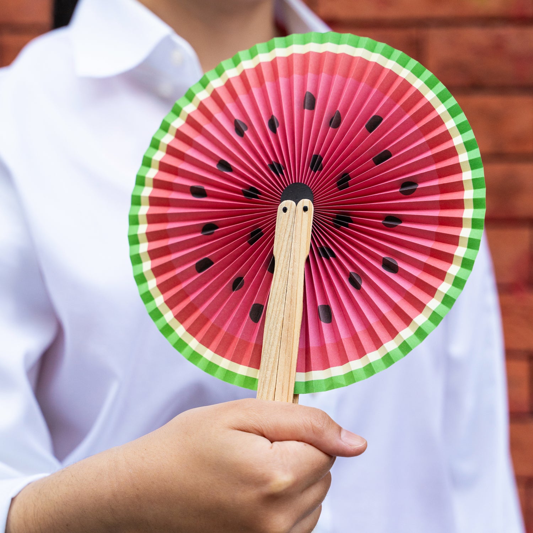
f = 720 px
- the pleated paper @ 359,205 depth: 0.391 metres
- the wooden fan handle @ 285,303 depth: 0.382 metres
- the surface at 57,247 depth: 0.510 metres
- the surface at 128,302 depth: 0.515 metres
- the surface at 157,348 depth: 0.529 metres
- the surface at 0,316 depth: 0.493 metres
